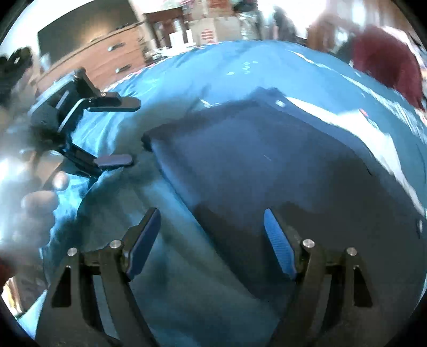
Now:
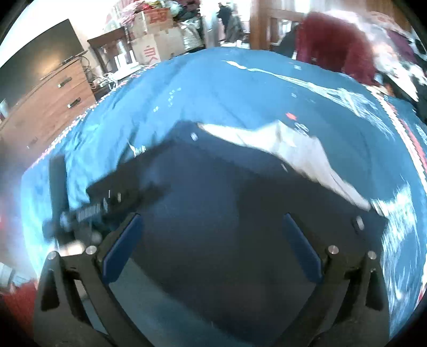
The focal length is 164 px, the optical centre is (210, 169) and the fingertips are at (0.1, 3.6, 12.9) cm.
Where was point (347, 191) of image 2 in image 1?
[410, 194]
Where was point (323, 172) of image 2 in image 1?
[396, 169]
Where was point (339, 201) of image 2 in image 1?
[406, 202]
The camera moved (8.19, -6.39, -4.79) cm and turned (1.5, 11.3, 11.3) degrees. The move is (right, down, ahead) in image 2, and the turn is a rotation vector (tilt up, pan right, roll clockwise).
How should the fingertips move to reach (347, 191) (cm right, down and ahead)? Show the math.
In image 1: (410, 194)
Lens distortion: too large to triangulate
Depth ≈ 21.0 cm
Right of the camera ≈ 24.0 cm
Down from the camera ≈ 3.8 cm
From the fingertips = (right, down, depth) − fingertips = (24.0, 3.8, 21.0) − (0.1, 3.6, 12.9) = (23.9, 0.2, 8.1) cm
Is that point where the fingertips would close? no
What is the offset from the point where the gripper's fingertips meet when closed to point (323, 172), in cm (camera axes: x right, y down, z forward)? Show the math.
In image 1: (396, 169)
Lens distortion: too large to triangulate
Depth ≈ 24.0 cm
Right of the camera ≈ 20.2 cm
Down from the camera ≈ 0.5 cm
From the fingertips = (right, down, depth) − fingertips = (20.2, 0.5, 24.0) − (0.1, 3.6, 12.9) = (20.1, -3.1, 11.1) cm
Is that point where the fingertips would close? no
